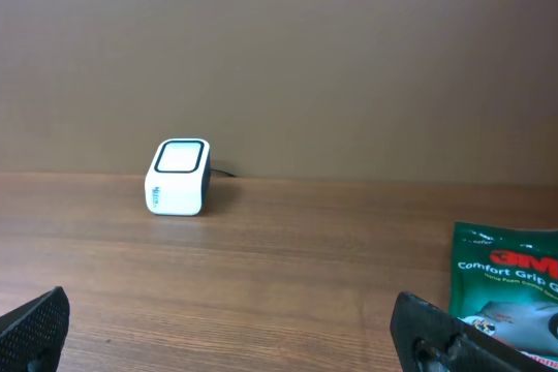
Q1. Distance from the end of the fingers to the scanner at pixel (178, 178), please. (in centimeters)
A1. 42.3

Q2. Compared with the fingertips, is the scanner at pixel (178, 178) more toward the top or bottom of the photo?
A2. top

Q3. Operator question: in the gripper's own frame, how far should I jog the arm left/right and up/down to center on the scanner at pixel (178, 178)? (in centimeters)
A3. left: 8.2 and down: 13.0

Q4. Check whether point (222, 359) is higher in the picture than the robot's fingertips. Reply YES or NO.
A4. NO

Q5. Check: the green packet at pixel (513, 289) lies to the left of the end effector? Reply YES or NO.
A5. NO

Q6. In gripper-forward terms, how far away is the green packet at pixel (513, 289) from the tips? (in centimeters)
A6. 18.5

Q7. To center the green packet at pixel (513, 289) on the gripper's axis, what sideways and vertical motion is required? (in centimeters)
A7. right: 27.7 and down: 15.8

